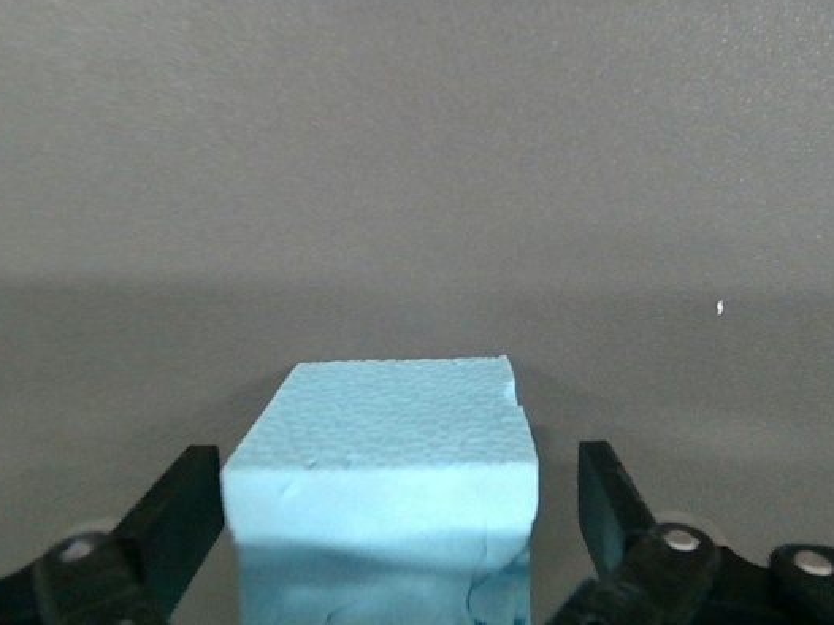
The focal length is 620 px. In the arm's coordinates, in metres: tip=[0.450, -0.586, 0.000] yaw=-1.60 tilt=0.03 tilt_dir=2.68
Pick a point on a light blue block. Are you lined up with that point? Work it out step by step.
Light blue block: pixel (381, 483)
Going straight down, the gripper lands at: (402, 483)
Gap right in the image ≈ 0.001 m
Gap up in the image ≈ 0.027 m
Image right, in the arm's axes = (cos(yaw), sin(yaw)) = (cos(-1.60), sin(-1.60)) = (-0.029, -1.000)
Image up, in the arm's axes = (-sin(yaw), cos(yaw)) = (1.000, -0.029)
Move = gap right × image right + gap up × image up = 0.001 × (-0.029, -1.000) + 0.027 × (1.000, -0.029) = (0.027, -0.002) m
Target = tip + move = (0.450, -0.586) + (0.027, -0.002) = (0.477, -0.588) m
Distance to move = √(0.027² + (-0.002)²) = 0.027 m
Lined up (within 0.02 m)? 0.027 ≥ 0.02, so no
